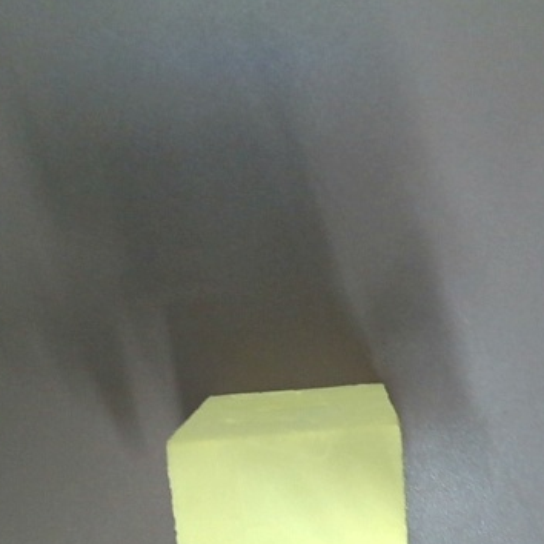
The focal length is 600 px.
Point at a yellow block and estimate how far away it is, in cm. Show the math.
Position in the image: (285, 477)
Endpoints: (175, 524), (404, 504)
Apparent size = √((404 - 175)² + (524 - 504)²) = 230 px
Real size ≈ 6.1 cm
Distance = focal length × real size / apparent size = 600 × 6.1 / 230 = 15.9 cm
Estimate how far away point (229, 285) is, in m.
0.207
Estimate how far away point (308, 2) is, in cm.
19.5
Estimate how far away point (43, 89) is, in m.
0.200
